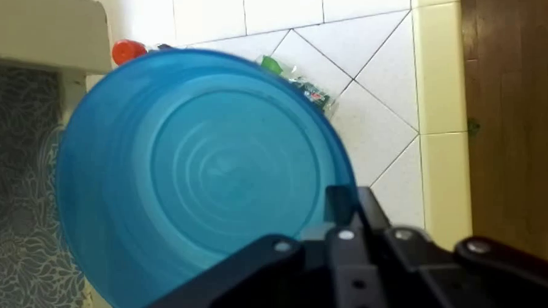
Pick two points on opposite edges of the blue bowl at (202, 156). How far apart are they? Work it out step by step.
Actual size ≈ 12.1 cm
Edge pixels: (60, 218), (313, 106)
Apparent size = √((313 − 60)² + (218 − 106)²) = 277 px
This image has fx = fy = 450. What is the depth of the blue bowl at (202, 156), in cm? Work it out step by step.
Distance from the camera = focal length × actual size / apparent size = 450 × 12.1 / 277 = 19.7 cm
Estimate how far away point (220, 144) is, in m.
0.19
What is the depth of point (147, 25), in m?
0.66
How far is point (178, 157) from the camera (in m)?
0.20
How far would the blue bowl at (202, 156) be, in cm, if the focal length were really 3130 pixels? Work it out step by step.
Distance from the camera = focal length × actual size / apparent size = 3130 × 12.1 / 277 = 136.7 cm
